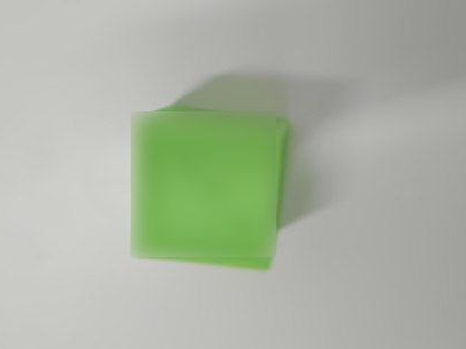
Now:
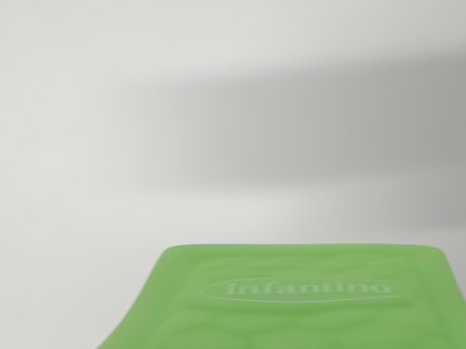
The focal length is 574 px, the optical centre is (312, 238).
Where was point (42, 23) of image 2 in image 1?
[105, 219]
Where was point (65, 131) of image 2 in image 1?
[134, 297]
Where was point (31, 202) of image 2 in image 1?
out of view
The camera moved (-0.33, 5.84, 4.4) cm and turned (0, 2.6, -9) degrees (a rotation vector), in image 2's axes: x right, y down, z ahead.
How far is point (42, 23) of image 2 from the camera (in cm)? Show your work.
Match in image 1: (105, 219)
Lens distortion: small
Corrected for the turn = (105, 219) rotated by (0, -2.6, 9) degrees = (81, 184)
Disparity in y = 184 − 23 = 161 px
Pixels from centre = 184 − 238 = -54 px
Depth = (focal length × move down − pixels from centre × move ahead) / disparity = (574 × 5.84 − (-54) × 4.4) / 161 = (3352.16 − (-237.6)) / 161 = 3589.76 / 161 = 22.3 cm
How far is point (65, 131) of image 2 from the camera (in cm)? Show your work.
Match in image 1: (134, 297)
Lens distortion: small
Corrected for the turn = (134, 297) rotated by (0, -2.6, 9) degrees = (98, 267)
Disparity in y = 267 − 131 = 136 px
Pixels from centre = 267 − 238 = 29 px
Depth = (focal length × move down − pixels from centre × move ahead) / disparity = (574 × 5.84 − 29 × 4.4) / 136 = (3352.16 − 127.6) / 136 = 3224.56 / 136 = 23.7 cm
